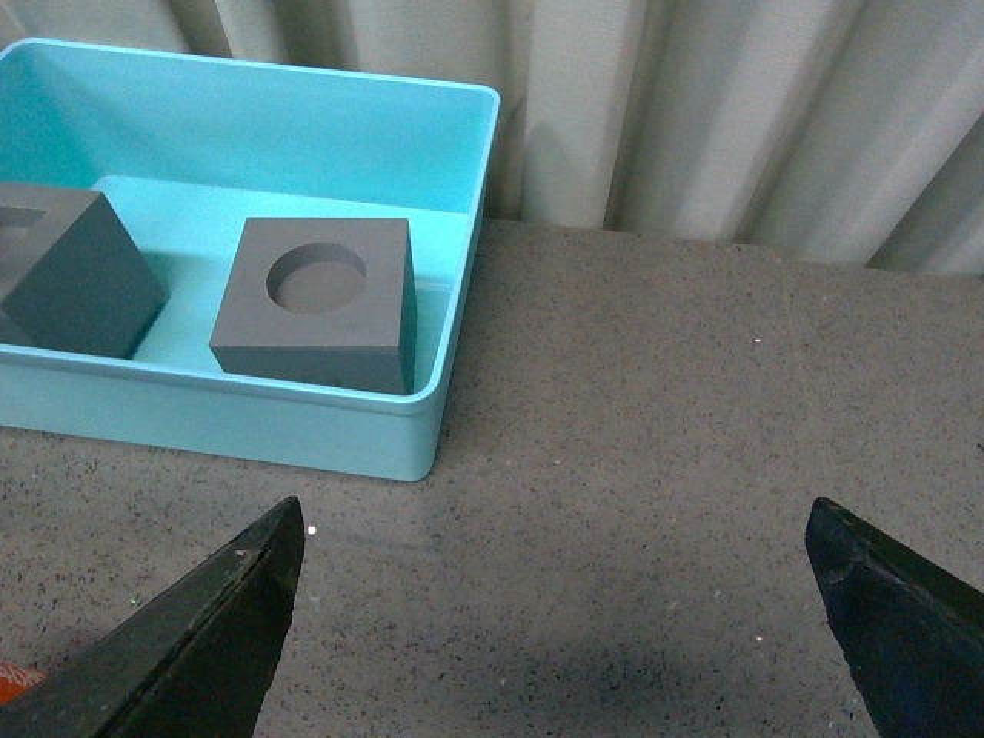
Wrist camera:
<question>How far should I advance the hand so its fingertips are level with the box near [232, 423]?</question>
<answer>6.5 inches.</answer>
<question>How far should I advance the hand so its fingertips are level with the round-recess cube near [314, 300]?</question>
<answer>8.6 inches.</answer>
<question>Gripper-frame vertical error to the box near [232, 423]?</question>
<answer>Down by 3.8 inches.</answer>
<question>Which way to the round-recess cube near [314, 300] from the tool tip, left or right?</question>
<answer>Left.</answer>
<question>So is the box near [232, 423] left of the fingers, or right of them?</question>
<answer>Left.</answer>
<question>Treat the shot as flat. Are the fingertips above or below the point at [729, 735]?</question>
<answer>Above.</answer>
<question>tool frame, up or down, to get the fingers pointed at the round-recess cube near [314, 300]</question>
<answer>Down.</answer>
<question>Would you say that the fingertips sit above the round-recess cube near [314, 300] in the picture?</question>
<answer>No.</answer>
